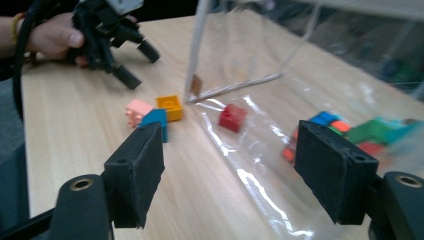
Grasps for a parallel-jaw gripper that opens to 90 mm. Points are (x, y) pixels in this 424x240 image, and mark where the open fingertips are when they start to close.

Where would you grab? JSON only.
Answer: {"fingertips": [[218, 114], [246, 127]]}

